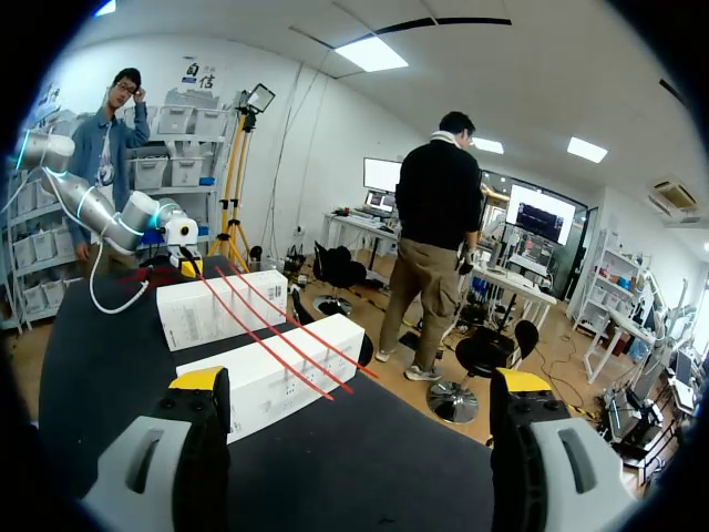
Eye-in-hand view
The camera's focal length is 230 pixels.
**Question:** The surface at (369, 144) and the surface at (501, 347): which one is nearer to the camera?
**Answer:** surface at (501, 347)

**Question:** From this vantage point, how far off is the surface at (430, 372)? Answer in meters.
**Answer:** 1.46

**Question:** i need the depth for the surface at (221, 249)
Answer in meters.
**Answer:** 1.79

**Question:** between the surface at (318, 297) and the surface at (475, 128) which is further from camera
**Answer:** surface at (475, 128)

